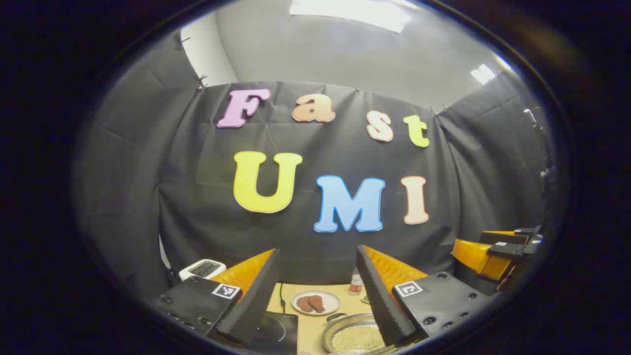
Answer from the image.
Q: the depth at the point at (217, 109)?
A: 80.9 cm
